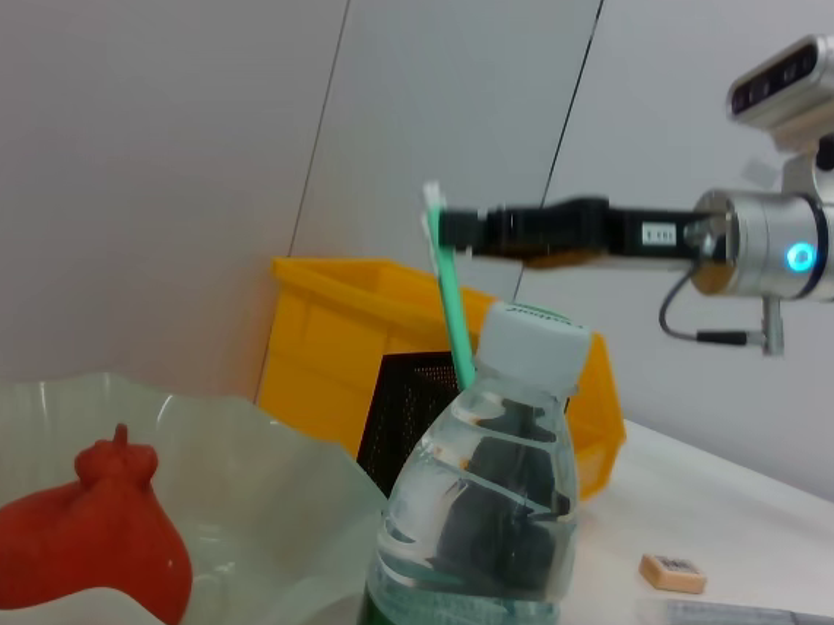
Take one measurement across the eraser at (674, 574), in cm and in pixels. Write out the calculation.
Actual size: about 3.6 cm
Opposite edges: (641, 570), (704, 578)
Apparent size = sqrt((704 - 641)^2 + (578 - 570)^2) = 64 px
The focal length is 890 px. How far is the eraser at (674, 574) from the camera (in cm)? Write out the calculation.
Depth = focal length * actual size / apparent size = 890 * 3.6 / 64 = 50.1 cm
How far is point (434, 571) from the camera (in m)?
0.253
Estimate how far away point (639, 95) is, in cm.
90.2
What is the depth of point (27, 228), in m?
0.437
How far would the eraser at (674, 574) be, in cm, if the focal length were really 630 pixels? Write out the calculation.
Depth = focal length * actual size / apparent size = 630 * 3.6 / 64 = 35.4 cm
